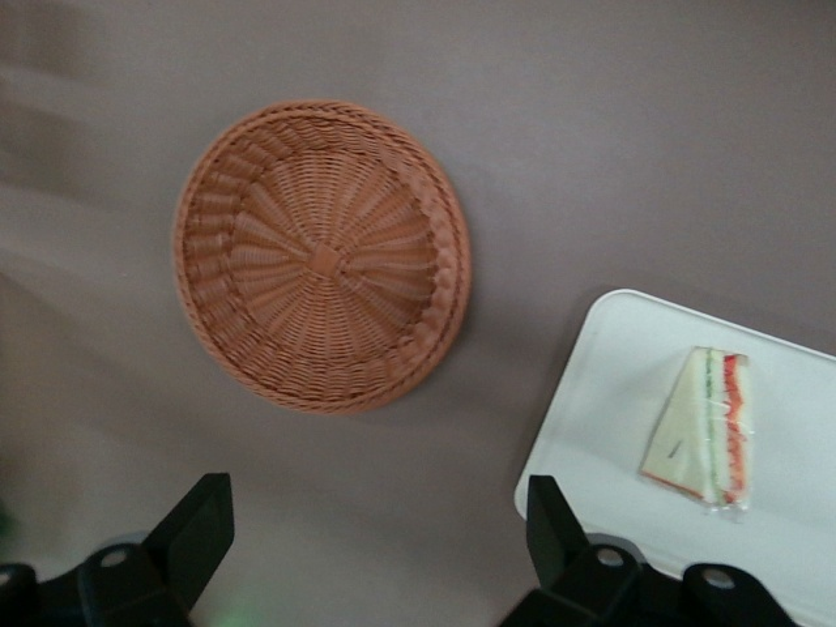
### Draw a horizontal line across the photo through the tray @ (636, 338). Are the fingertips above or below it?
Below.

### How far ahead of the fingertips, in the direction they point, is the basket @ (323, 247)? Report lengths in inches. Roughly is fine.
14in.

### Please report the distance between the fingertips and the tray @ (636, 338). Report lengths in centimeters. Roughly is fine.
39cm.

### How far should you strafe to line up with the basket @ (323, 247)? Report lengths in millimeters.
Left 84mm.

